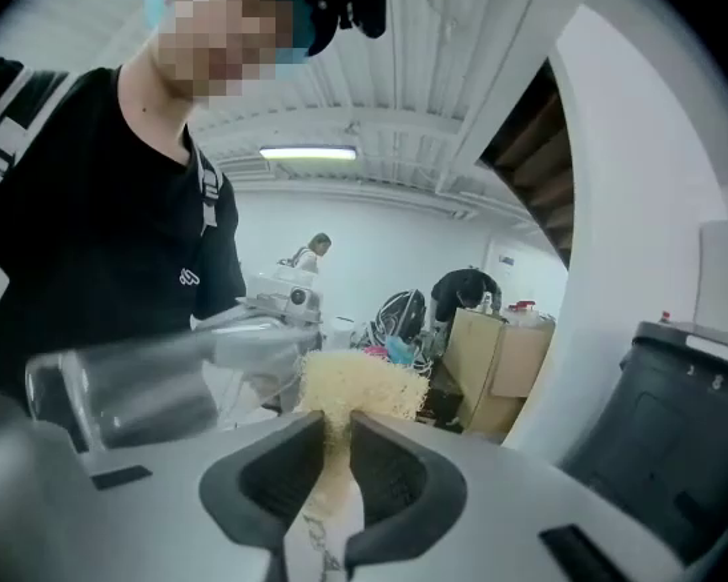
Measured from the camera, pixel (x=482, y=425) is 0.67 m away.
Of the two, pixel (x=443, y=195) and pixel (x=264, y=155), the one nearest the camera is pixel (x=264, y=155).
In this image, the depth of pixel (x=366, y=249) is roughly 3.22 m.
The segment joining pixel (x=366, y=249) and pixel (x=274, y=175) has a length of 1.96 m.
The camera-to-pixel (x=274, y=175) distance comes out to 2.90 m.
